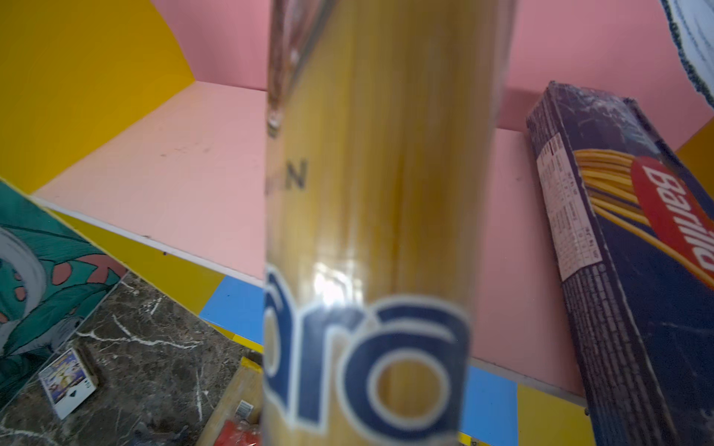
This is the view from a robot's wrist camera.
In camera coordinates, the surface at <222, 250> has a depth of 16.5 centimetres.
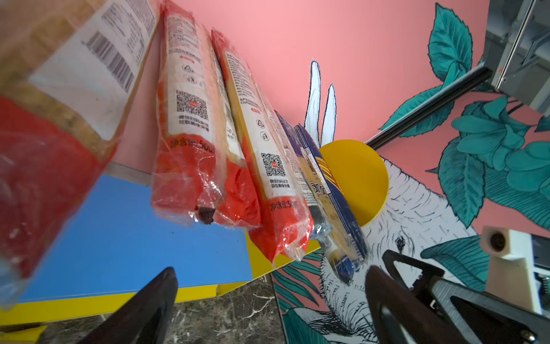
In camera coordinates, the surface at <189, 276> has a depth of 37.8 centimetres.
